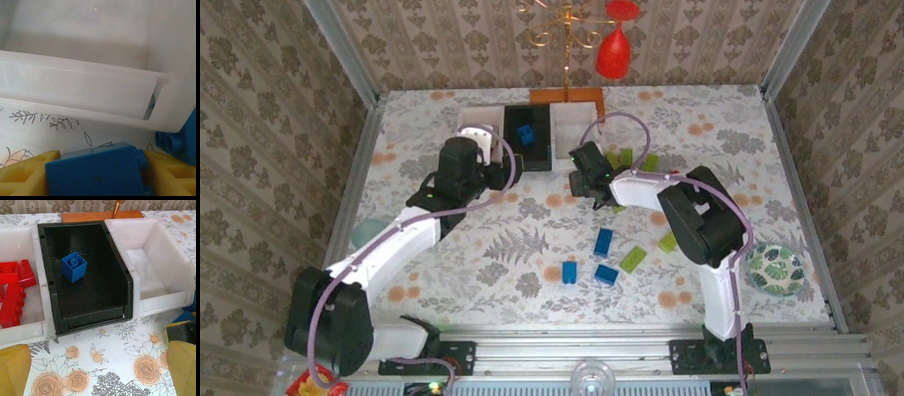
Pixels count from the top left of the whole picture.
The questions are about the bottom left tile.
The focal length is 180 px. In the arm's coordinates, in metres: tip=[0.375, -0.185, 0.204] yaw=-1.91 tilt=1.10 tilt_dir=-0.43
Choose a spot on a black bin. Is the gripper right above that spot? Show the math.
Black bin: at (84, 307)
Going straight down, the gripper lands at: (75, 392)
Error right in the image: about 0.008 m
Error up in the image: about 0.128 m
Image right, in the arm's axes = (cos(yaw), sin(yaw)) = (cos(-1.91), sin(-1.91)) = (-0.333, -0.943)
Image up, in the arm's axes = (-sin(yaw), cos(yaw)) = (0.943, -0.333)
Move = error right * image right + error up * image up = 0.008 * (-0.333, -0.943) + 0.128 * (0.943, -0.333) = (0.118, -0.050) m
New position = tip + move = (0.375, -0.185) + (0.118, -0.050) = (0.493, -0.235) m
Distance to move = sqrt(0.118^2 + (-0.050)^2) = 0.128 m
Lined up (within 0.02 m)? 0.128 >= 0.02, so no
